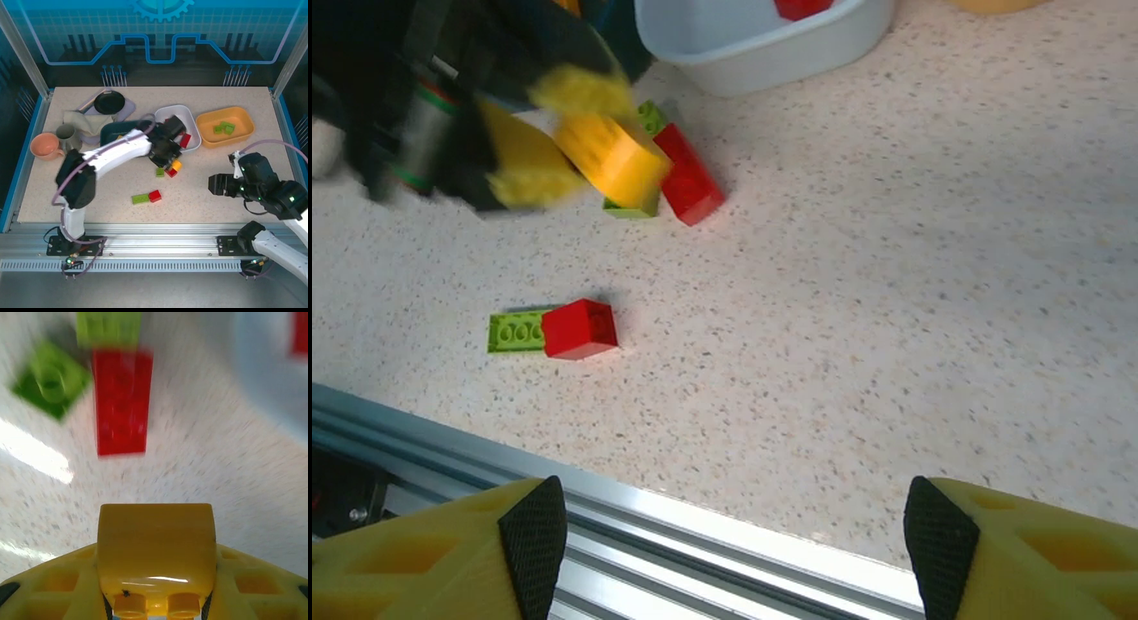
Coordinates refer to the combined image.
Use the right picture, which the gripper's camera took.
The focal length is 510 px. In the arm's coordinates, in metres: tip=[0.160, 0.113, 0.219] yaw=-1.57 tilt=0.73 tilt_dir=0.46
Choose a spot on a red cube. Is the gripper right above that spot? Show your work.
Red cube: pixel (580, 328)
Spot straight below the gripper: (873, 439)
Offset right in the image ≈ -0.183 m
Offset up in the image ≈ 0.071 m
Image right, in the arm's axes = (cos(yaw), sin(yaw)) = (cos(-1.57), sin(-1.57)) = (0.001, -1.000)
Image up, in the arm's axes = (-sin(yaw), cos(yaw)) = (1.000, 0.001)
Move = offset right × image right + offset up × image up = -0.183 × (0.001, -1.000) + 0.071 × (1.000, 0.001) = (0.071, 0.183) m
Target = tip + move = (0.160, 0.113) + (0.071, 0.183) = (0.231, 0.296) m
Distance to move = √(0.071² + 0.183²) = 0.196 m
Lined up (within 0.02 m)? 0.196 ≥ 0.02, so no
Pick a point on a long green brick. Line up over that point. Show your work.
Long green brick: pixel (516, 332)
Spot straight below the gripper: (873, 439)
Offset right in the image ≈ -0.258 m
Offset up in the image ≈ 0.076 m
Image right, in the arm's axes = (cos(yaw), sin(yaw)) = (cos(-1.57), sin(-1.57)) = (0.001, -1.000)
Image up, in the arm's axes = (-sin(yaw), cos(yaw)) = (1.000, 0.001)
Move = offset right × image right + offset up × image up = -0.258 × (0.001, -1.000) + 0.076 × (1.000, 0.001) = (0.076, 0.258) m
Target = tip + move = (0.160, 0.113) + (0.076, 0.258) = (0.236, 0.371) m
Distance to move = √(0.076² + 0.258²) = 0.269 m
Lined up before moving (within 0.02 m)? 0.269 ≥ 0.02, so no
